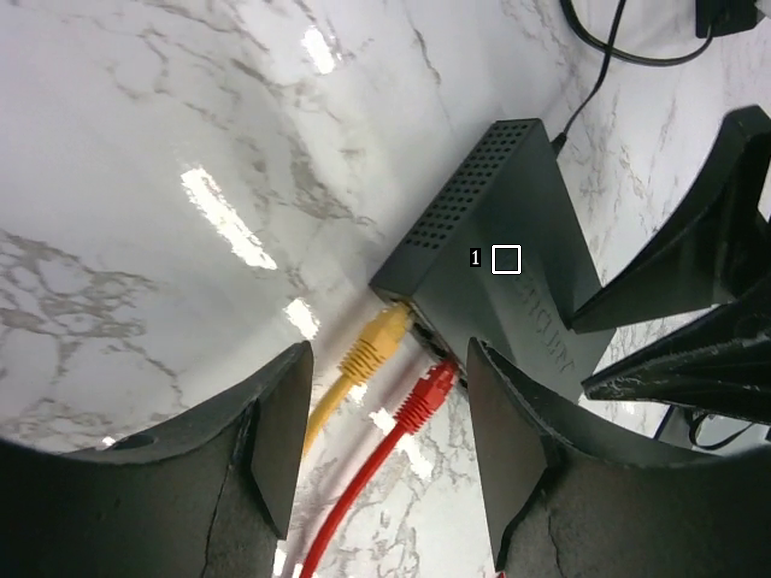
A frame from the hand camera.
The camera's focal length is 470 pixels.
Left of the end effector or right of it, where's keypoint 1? Right.
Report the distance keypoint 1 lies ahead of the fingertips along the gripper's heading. 5.9 cm.
